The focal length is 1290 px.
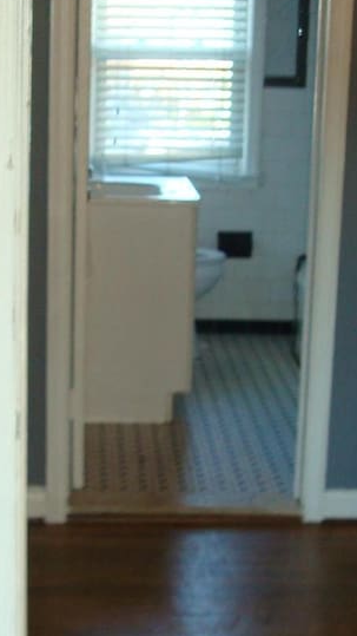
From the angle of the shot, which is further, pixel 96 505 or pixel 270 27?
pixel 270 27

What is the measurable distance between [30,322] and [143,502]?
68cm

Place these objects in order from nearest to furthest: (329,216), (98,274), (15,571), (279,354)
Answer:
(15,571) < (329,216) < (98,274) < (279,354)

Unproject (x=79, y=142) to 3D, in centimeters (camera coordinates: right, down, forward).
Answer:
(-29, -51, 377)

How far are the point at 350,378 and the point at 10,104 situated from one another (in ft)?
7.32

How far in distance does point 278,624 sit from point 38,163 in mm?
1477

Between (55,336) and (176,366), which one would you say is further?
(176,366)

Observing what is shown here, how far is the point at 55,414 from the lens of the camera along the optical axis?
3.87 metres

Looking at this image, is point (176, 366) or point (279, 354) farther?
point (279, 354)

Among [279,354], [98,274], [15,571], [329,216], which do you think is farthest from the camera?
[279,354]

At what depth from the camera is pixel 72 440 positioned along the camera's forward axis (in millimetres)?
4062

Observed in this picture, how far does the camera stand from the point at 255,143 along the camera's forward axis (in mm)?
6226

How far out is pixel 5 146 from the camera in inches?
74.1

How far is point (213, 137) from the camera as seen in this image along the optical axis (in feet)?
20.5

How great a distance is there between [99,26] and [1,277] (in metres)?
4.34

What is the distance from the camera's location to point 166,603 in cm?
336

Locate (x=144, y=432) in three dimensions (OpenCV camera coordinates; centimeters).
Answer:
(-13, 42, 472)

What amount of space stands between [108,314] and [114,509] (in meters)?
0.95

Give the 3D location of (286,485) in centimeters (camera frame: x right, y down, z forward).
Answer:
(35, 55, 421)

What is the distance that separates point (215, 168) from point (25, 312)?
4326mm

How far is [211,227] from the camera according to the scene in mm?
6299

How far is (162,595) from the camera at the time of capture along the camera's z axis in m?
3.41

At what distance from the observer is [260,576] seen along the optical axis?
3.57 metres
